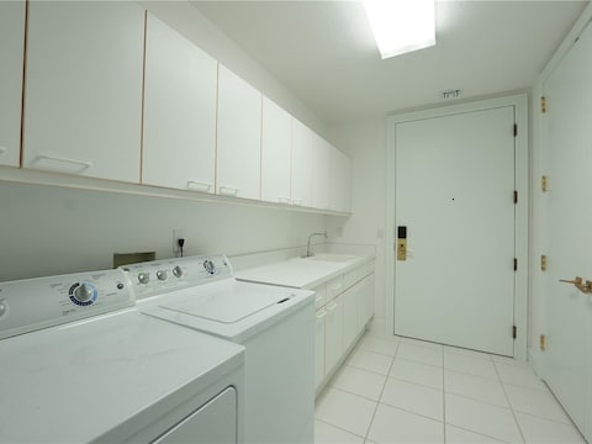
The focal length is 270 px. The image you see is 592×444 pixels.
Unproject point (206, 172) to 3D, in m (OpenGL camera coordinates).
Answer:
(-0.41, 0.23, -1.20)

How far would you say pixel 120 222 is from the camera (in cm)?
119

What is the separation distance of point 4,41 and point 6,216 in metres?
0.56

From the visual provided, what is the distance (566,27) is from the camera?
1882mm

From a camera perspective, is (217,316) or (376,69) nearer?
(217,316)

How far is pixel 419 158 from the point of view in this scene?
9.97 ft

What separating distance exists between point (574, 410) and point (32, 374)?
2697 millimetres

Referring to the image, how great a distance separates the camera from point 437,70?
233cm

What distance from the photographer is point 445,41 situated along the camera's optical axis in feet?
6.41

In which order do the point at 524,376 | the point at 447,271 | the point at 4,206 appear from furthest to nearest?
1. the point at 447,271
2. the point at 524,376
3. the point at 4,206

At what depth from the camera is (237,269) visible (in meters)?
1.92

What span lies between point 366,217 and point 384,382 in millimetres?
1686

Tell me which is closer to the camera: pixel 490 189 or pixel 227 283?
pixel 227 283

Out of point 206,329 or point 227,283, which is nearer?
point 206,329

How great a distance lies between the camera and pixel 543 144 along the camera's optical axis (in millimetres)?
2351

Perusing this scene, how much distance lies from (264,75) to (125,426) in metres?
2.37

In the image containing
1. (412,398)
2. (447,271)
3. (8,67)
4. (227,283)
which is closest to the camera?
(8,67)

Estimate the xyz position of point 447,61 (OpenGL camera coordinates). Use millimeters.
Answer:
(1107, 1205, -2194)

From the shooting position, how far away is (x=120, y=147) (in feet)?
2.80

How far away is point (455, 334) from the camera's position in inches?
114

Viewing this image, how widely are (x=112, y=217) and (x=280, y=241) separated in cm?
152

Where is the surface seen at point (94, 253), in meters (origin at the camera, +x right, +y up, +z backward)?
(-0.87, -0.14, -1.08)

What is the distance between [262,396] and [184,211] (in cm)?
103
